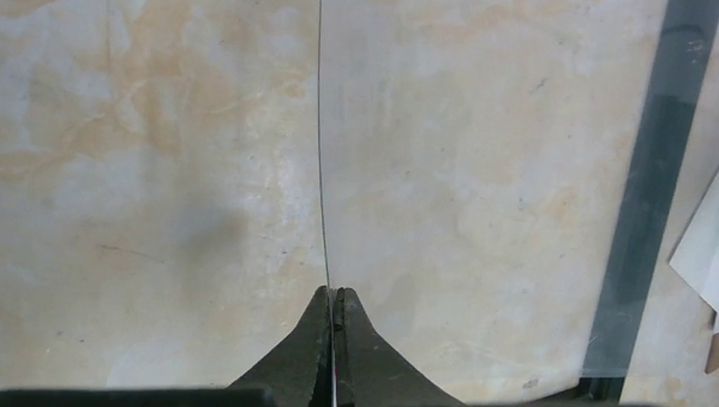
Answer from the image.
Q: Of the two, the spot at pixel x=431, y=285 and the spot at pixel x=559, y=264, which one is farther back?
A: the spot at pixel x=559, y=264
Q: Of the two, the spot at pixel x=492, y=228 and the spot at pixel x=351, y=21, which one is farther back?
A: the spot at pixel x=492, y=228
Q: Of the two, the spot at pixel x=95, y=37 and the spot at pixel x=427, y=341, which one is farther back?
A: the spot at pixel x=427, y=341
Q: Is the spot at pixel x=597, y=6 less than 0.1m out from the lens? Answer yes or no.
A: no
